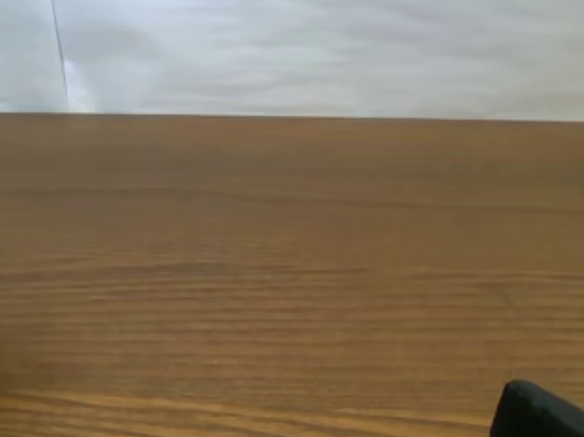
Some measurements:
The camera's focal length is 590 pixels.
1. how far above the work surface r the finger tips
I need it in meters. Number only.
0.170
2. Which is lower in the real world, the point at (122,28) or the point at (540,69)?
point at (540,69)
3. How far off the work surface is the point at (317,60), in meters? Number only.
0.059
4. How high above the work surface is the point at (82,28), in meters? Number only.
0.090
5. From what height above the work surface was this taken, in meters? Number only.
0.249
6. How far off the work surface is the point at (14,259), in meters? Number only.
0.000
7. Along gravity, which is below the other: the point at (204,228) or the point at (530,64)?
point at (204,228)
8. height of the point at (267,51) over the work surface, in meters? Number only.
0.068
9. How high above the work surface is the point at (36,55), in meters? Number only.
0.062
